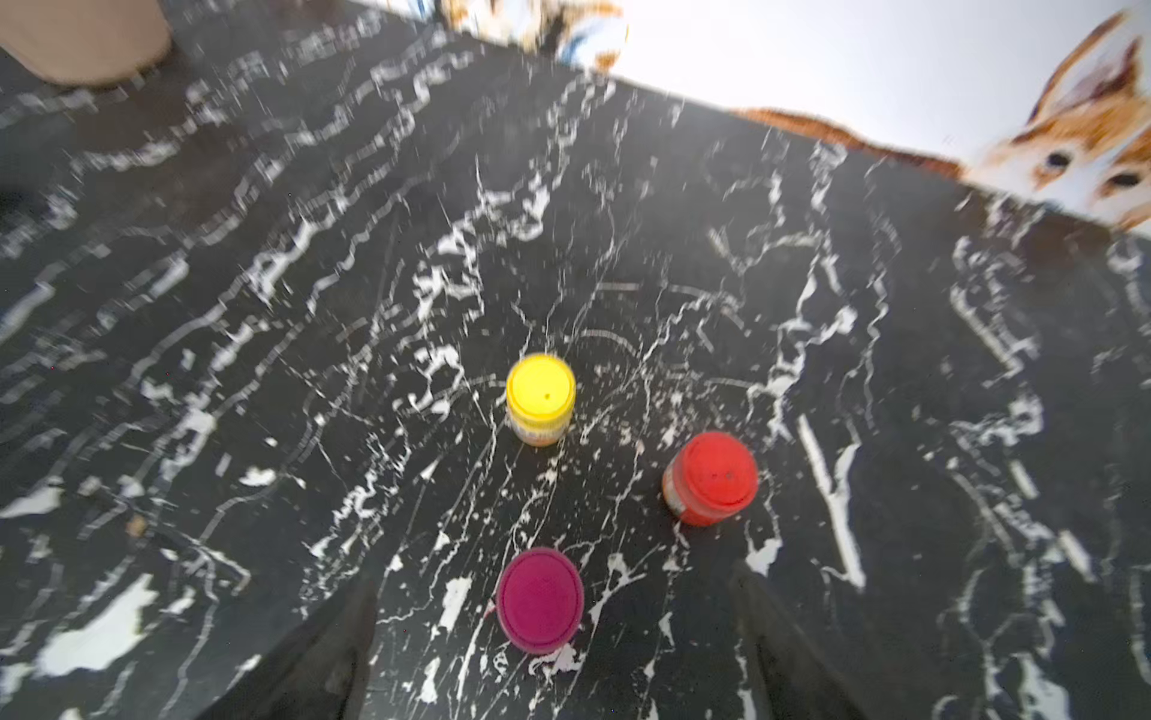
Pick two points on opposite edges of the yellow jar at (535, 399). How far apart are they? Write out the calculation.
Real span ~ 3.2 cm
Endpoints: (505, 399), (575, 399)
Span in pixels = 575 - 505 = 70 px
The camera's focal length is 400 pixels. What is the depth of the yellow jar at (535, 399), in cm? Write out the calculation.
Depth = focal length * real span / span in pixels = 400 * 3.2 / 70 = 18.3 cm
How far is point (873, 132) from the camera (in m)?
0.371
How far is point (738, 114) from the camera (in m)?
0.363
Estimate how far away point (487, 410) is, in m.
0.220
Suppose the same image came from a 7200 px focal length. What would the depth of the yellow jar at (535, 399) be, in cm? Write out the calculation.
Depth = focal length * real span / span in pixels = 7200 * 3.2 / 70 = 329.1 cm
